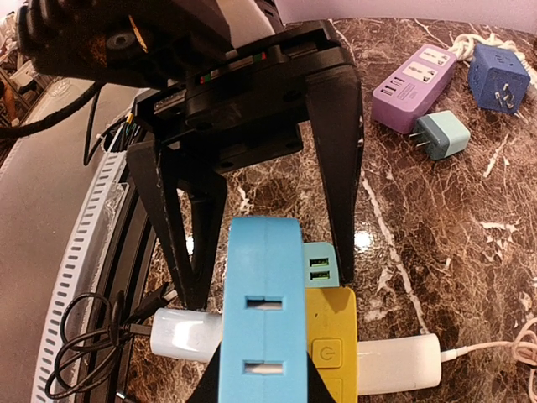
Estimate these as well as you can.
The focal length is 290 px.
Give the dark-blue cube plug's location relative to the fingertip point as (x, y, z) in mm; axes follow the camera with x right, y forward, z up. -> 264, 129, 188
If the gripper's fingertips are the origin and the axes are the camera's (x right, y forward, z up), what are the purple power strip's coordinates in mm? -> 143, 157, 155
